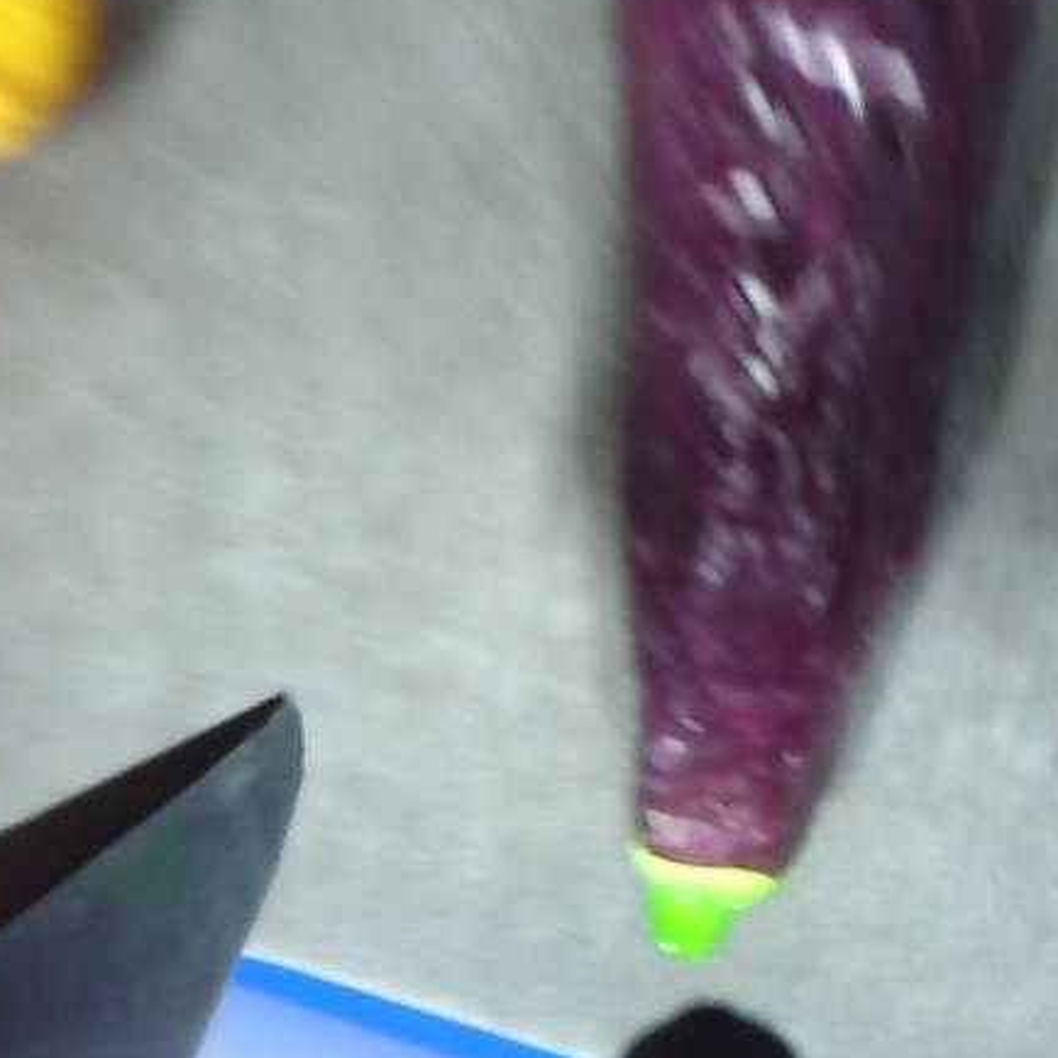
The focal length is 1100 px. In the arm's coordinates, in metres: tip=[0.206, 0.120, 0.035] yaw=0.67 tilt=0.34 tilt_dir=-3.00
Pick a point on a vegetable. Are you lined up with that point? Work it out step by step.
Vegetable: pixel (817, 72)
Spot straight below the gripper: (697, 717)
Error right in the image ≈ 0.014 m
Error up in the image ≈ 0.072 m
Image right, in the arm's axes = (cos(yaw), sin(yaw)) = (cos(0.67), sin(0.67)) = (0.784, 0.621)
Image up, in the arm's axes = (-sin(yaw), cos(yaw)) = (-0.621, 0.784)
Move = error right × image right + error up × image up = 0.014 × (0.784, 0.621) + 0.072 × (-0.621, 0.784) = (-0.034, 0.065) m
Target = tip + move = (0.206, 0.120) + (-0.034, 0.065) = (0.172, 0.185) m
Length of the move = √((-0.034)² + 0.065²) = 0.073 m
Lined up (within 0.02 m)? 0.073 ≥ 0.02, so no
